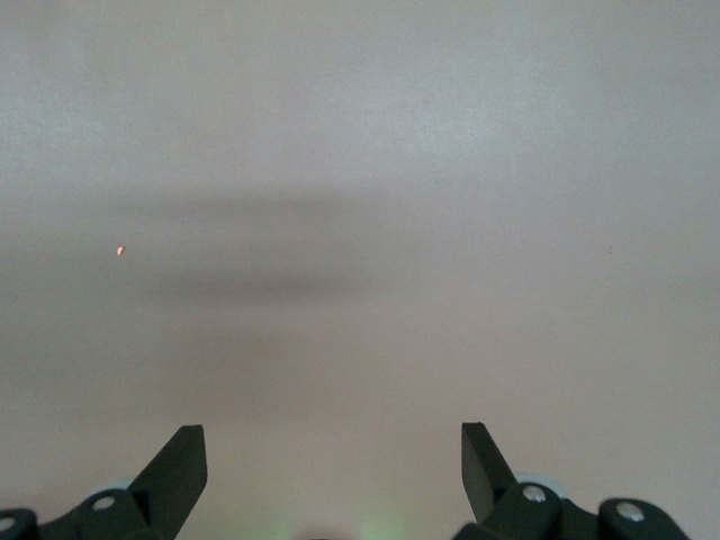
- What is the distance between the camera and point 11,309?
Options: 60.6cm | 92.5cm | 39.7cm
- 60.6cm
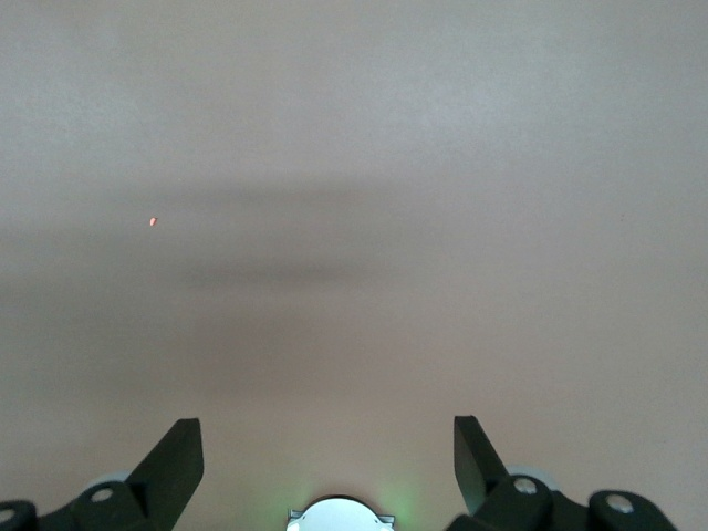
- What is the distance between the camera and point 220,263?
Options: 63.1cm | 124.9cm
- 63.1cm
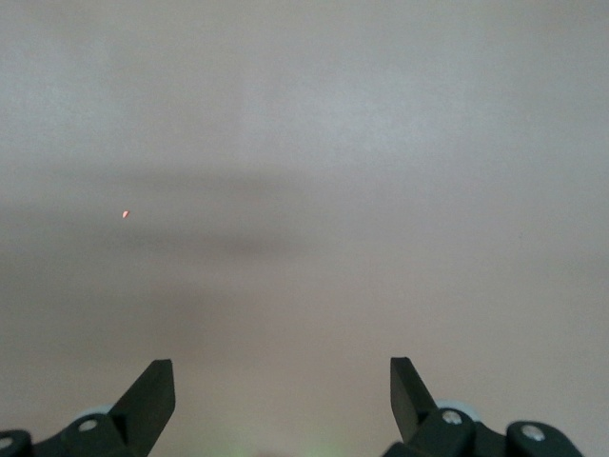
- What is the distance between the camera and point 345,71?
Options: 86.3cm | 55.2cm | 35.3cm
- 55.2cm
